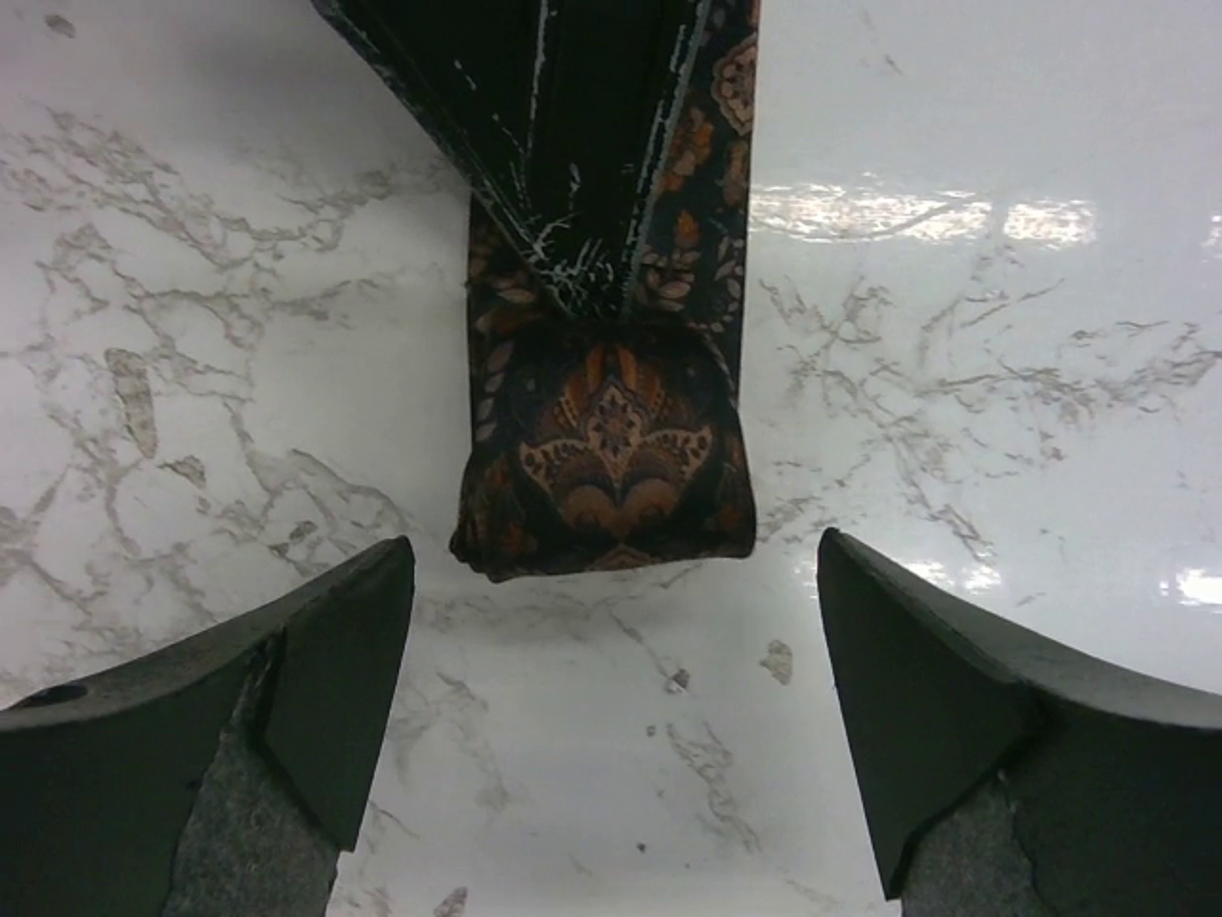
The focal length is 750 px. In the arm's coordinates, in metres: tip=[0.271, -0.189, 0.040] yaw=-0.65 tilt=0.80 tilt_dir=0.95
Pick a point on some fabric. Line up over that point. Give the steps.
Fabric: pixel (608, 457)
Going straight down, the gripper lands at: (613, 555)
Gap right in the image ≈ 0.000 m
Gap up in the image ≈ 0.020 m
Image right, in the arm's axes = (cos(yaw), sin(yaw)) = (cos(-0.65), sin(-0.65)) = (0.796, -0.605)
Image up, in the arm's axes = (-sin(yaw), cos(yaw)) = (0.605, 0.796)
Move = gap right × image right + gap up × image up = 0.000 × (0.796, -0.605) + 0.020 × (0.605, 0.796) = (0.012, 0.016) m
Goal = tip + move = (0.271, -0.189) + (0.012, 0.016) = (0.283, -0.173) m
Length of the move = √(0.012² + 0.016²) = 0.02000 m
Lined up to begin with (within 0.02 m)? 0.02000 ≥ 0.02, so no
